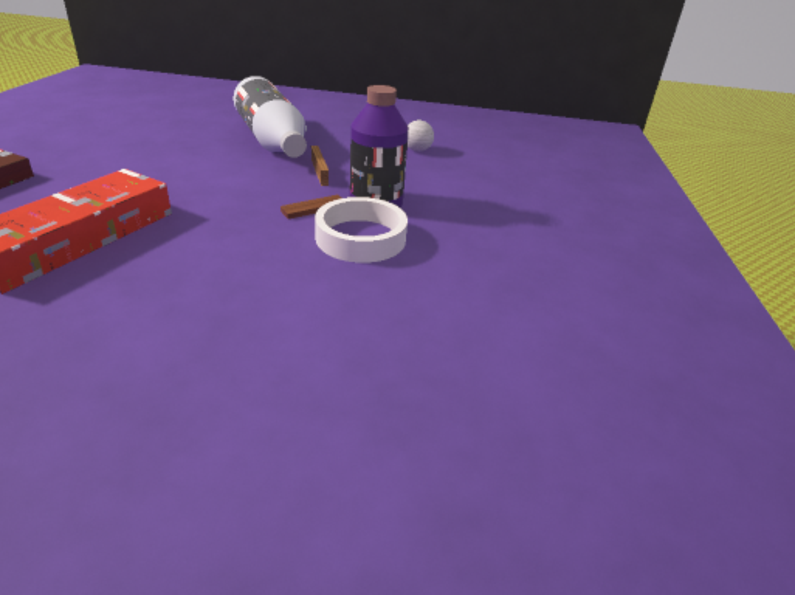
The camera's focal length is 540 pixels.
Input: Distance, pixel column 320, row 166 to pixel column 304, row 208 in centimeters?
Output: 8.7
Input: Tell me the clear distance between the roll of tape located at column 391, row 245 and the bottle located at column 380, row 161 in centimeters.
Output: 1.1
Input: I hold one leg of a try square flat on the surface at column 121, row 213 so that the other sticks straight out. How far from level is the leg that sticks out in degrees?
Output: 1
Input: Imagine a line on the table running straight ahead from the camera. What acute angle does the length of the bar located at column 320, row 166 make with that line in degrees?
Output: 19
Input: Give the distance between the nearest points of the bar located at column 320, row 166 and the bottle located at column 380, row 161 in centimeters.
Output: 3.7
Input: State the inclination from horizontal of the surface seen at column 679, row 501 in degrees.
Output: 0
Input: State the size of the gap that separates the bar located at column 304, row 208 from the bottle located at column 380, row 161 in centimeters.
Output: 0.7
